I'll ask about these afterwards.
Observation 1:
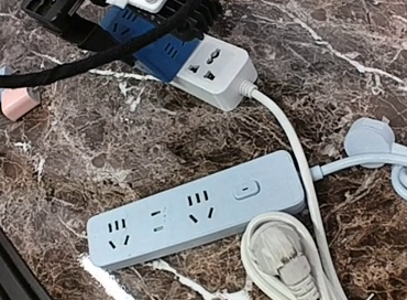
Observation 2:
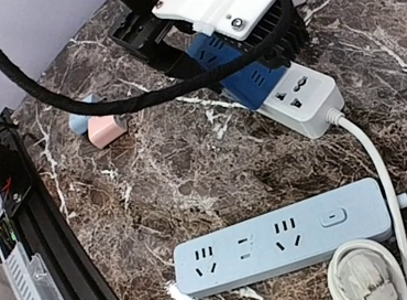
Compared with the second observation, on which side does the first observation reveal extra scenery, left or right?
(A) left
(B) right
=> (B)
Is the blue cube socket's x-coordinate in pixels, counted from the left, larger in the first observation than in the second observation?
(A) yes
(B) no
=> (B)
